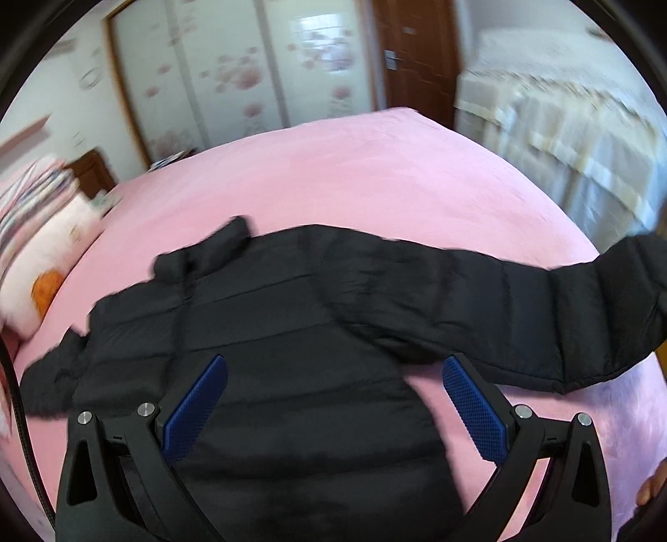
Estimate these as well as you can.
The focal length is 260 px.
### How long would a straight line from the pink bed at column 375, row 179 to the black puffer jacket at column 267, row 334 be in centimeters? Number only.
42.0

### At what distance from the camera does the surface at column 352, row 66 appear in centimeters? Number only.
141.0

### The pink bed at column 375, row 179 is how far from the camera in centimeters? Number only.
52.5

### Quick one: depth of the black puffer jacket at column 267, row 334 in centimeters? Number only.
25.3

